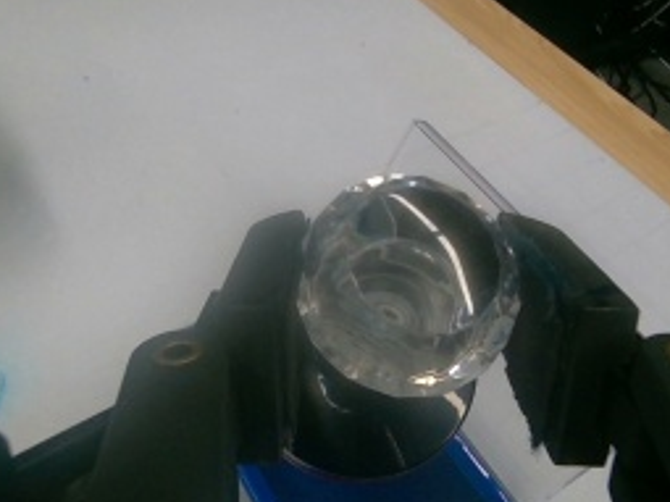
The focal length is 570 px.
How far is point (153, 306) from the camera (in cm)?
26.5
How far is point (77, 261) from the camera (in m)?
0.274
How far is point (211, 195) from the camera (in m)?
0.312
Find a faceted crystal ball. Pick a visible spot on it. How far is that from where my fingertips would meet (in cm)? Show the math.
Where the fingertips would meet: pixel (398, 277), depth ≈ 11.2 cm
Faceted crystal ball: pixel (411, 219), depth ≈ 9.7 cm
Ahead = object depth - fingertip depth = 9.7 - 11.2 = -1.5 cm
Right of the fingertips ≈ 0.1 cm
Down from the fingertips ≈ -1.1 cm
Straight-line distance = √(ahead² + right² + down²) = √((-1.5)² + 0.1² + (-1.1)²) = 1.9 cm
